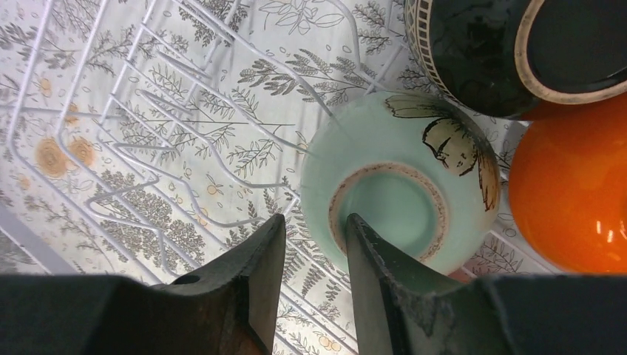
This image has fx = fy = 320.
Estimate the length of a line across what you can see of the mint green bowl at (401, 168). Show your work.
True size: about 10.2 cm
Edge pixels: (301, 179), (499, 185)
Size in pixels = sqrt((499 - 301)^2 + (185 - 179)^2) = 198 px
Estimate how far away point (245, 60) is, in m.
0.244
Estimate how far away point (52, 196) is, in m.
0.326
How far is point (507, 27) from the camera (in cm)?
10.7
